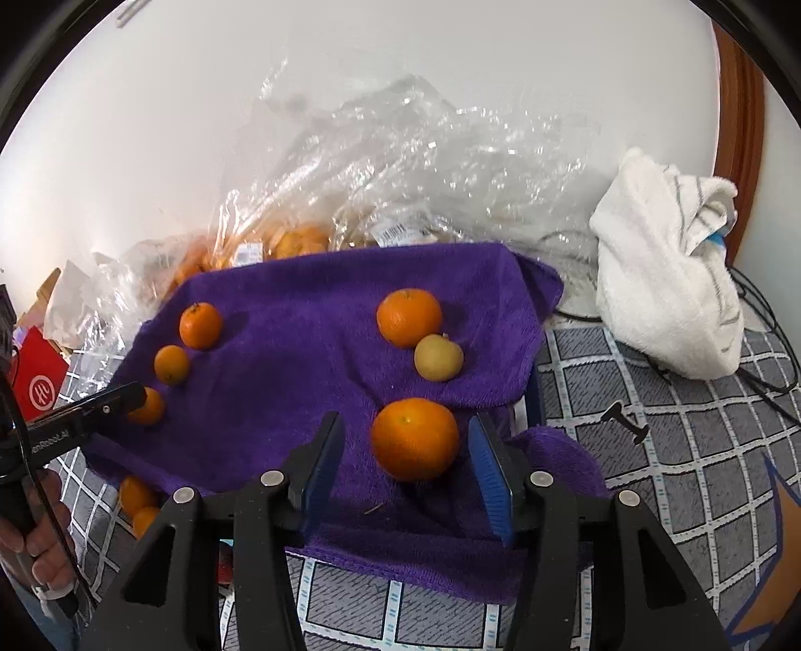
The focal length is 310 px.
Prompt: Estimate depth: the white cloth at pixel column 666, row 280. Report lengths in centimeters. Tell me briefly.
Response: Roughly 13.3 centimeters.

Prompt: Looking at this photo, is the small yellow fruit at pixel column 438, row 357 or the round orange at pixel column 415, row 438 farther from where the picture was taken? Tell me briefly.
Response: The small yellow fruit is farther.

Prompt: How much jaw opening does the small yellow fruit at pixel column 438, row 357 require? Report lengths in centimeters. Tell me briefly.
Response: Somewhere near 2.8 centimeters.

